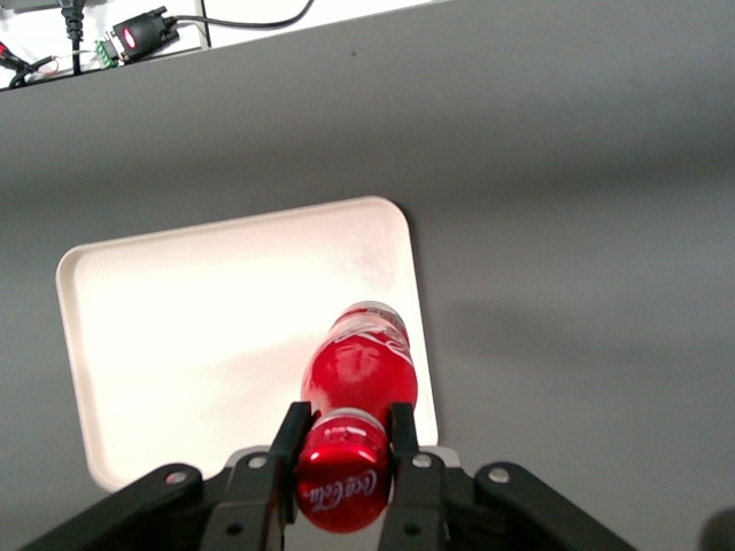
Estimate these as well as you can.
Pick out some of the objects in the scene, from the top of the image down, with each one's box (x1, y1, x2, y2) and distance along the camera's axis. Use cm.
1. black cable connector: [95, 0, 315, 68]; 48.1 cm
2. white plastic tray: [56, 197, 438, 490]; 45.2 cm

